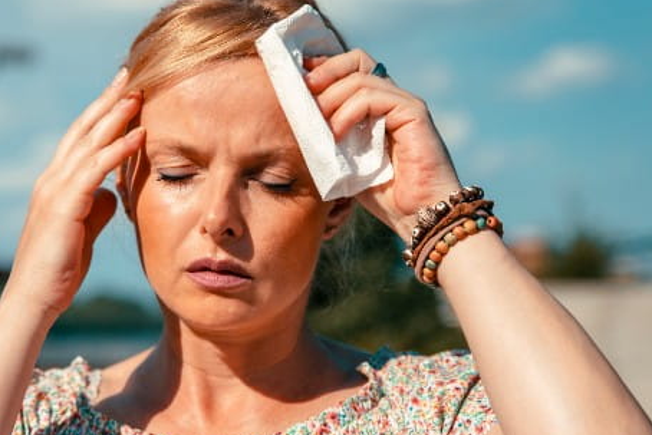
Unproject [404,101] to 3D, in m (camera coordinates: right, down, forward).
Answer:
(0.12, -0.18, 1.86)

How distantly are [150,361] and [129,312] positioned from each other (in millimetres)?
7144

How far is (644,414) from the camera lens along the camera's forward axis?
167 cm

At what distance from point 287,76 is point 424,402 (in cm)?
55

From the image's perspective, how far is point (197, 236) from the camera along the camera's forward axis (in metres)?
1.83

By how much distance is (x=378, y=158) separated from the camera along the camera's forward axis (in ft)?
6.14

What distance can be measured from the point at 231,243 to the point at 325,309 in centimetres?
62

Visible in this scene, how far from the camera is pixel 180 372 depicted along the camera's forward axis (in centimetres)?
206

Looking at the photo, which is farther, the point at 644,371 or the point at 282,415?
the point at 644,371

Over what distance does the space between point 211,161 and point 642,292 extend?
7.84 meters

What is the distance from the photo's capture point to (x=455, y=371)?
1.97 m

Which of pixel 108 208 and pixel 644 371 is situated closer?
pixel 108 208

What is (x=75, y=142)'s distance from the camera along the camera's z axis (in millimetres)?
1913

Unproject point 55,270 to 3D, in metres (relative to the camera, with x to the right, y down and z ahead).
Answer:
(-0.41, 0.08, 1.84)

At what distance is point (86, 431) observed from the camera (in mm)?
1967

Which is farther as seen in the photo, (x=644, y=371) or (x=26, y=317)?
(x=644, y=371)

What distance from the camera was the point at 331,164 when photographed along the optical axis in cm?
181

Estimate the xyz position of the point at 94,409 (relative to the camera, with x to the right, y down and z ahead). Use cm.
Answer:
(-39, 32, 200)

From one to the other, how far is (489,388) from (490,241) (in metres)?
0.21

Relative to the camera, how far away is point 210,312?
1856 mm

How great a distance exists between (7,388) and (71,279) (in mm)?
205

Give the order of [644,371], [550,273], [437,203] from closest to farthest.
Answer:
[437,203], [644,371], [550,273]

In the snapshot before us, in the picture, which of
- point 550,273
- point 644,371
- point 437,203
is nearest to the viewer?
point 437,203
